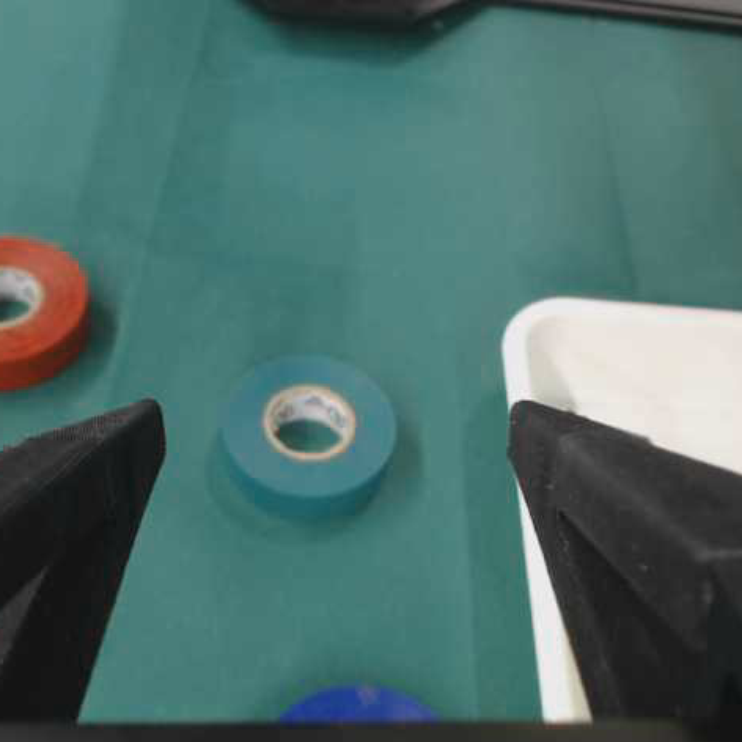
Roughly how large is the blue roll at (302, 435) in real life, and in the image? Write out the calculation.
Actual span ≈ 6.7 cm
Edge pixels: (228, 404), (384, 470)
Span in pixels = √((384 − 228)² + (470 − 404)²) = 169 px
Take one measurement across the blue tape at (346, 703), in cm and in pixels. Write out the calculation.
Actual span ≈ 4.1 cm
Edge pixels: (296, 704), (422, 704)
Span in pixels = 422 − 296 = 126 px
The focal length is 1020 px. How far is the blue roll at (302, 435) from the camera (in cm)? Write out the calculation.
Distance = focal length × actual span / span in pixels = 1020 × 6.7 / 169 = 40.4 cm
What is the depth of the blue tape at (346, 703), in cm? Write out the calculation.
Distance = focal length × actual span / span in pixels = 1020 × 4.1 / 126 = 33.2 cm
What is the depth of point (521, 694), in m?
0.357
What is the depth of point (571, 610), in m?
0.128
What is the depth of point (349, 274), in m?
0.479
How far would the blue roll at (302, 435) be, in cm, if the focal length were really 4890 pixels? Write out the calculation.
Distance = focal length × actual span / span in pixels = 4890 × 6.7 / 169 = 193.9 cm
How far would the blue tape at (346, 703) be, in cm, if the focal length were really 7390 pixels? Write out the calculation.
Distance = focal length × actual span / span in pixels = 7390 × 4.1 / 126 = 240.5 cm
